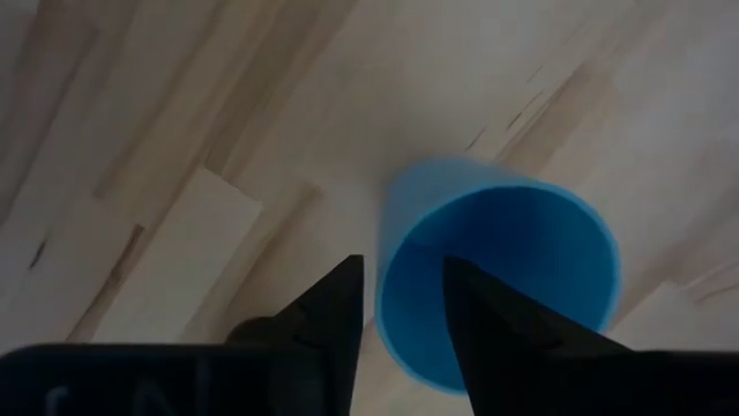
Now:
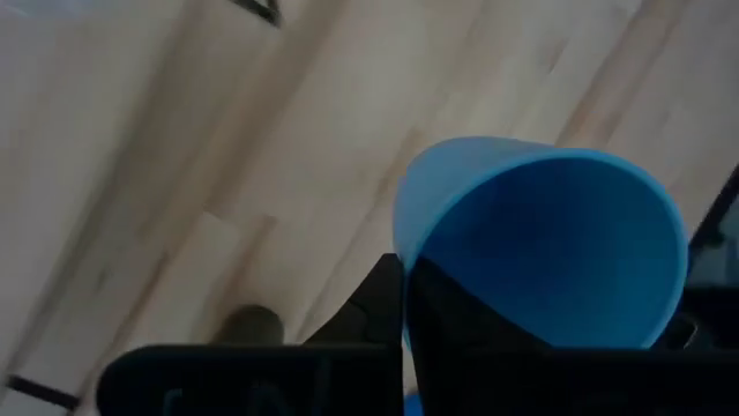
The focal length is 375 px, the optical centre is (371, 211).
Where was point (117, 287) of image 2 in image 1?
[68, 265]
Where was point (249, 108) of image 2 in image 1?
out of view
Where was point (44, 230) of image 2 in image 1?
out of view
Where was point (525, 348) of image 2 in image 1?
on the gripper
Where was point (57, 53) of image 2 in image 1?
out of view
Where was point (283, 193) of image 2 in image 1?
[338, 144]
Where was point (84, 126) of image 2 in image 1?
out of view
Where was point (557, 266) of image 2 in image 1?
moved
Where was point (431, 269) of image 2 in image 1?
on the gripper
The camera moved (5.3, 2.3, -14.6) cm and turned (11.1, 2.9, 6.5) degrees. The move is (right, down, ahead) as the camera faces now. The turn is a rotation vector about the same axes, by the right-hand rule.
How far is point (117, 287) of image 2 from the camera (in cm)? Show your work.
In image 1: (68, 265)
Lens distortion: small
With the camera's turn undone = (68, 265) rotated by (-11.1, -2.9, -6.5) degrees = (29, 386)
Shift in y = 386 - 287 = 99 px
Pixels from centre = 386 - 211 = 175 px
Depth = (focal length · move down - pixels from centre · move ahead) / shift = (375 · 2.3 - 175 · (-14.6)) / 99 = (862.5 - (-2555)) / 99 = 3417.5 / 99 = 34.5 cm
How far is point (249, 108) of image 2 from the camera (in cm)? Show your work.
In image 1: out of view, so can't triangulate
Depth ≈ 34.1 cm
